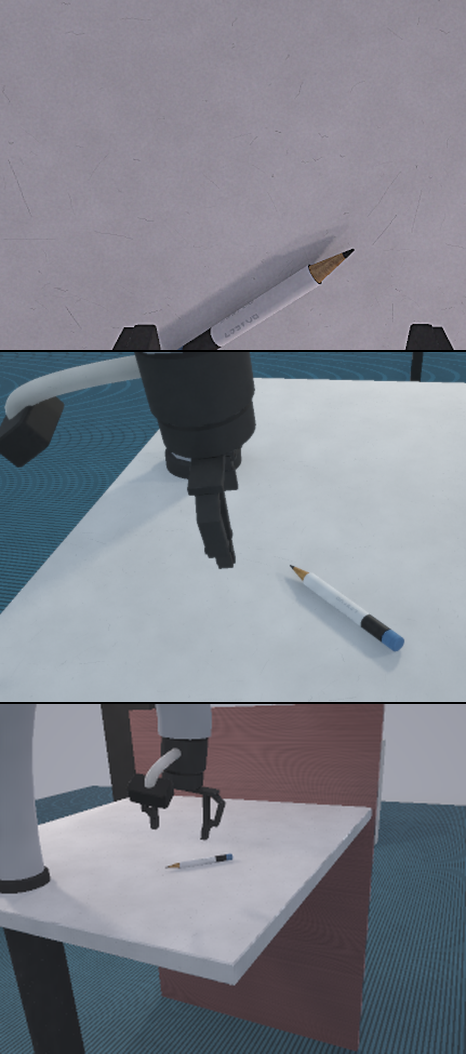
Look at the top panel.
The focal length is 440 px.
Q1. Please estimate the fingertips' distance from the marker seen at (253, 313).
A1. ~0.109 m

